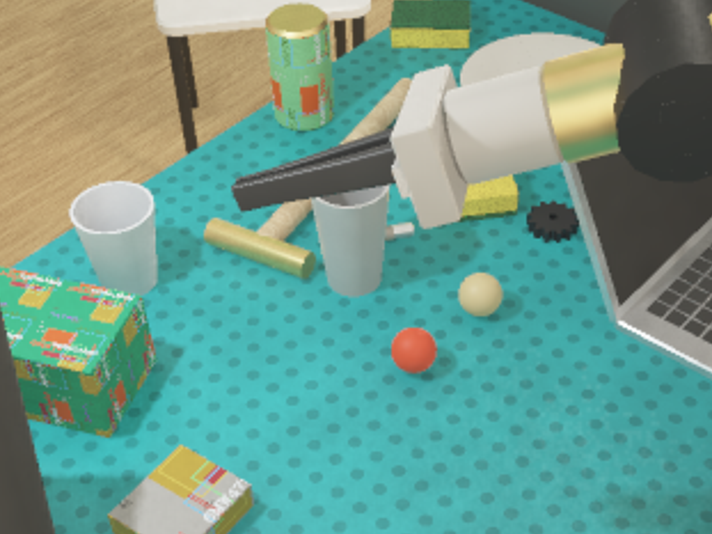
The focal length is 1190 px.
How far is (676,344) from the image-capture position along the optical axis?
1031 mm

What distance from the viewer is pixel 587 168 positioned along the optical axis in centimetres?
101.2

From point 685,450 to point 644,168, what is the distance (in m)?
0.383

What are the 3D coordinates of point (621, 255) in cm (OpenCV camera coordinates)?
(23.7, -1.0, 105.3)

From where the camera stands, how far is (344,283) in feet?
3.605

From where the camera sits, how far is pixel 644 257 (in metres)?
1.076

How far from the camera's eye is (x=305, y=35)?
1.228 metres

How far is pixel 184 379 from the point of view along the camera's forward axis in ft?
3.415

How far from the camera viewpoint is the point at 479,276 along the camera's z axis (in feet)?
3.500

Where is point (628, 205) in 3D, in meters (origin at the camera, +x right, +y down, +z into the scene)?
(0.243, -0.055, 1.054)

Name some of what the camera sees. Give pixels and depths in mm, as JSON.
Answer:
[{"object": "hammer", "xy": [291, 216], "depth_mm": 1167}, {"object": "ball", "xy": [479, 294], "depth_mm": 1057}, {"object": "can", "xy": [301, 65], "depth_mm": 1248}, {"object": "cup", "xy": [353, 239], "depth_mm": 1055}]

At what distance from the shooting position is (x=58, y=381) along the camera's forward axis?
0.961 m
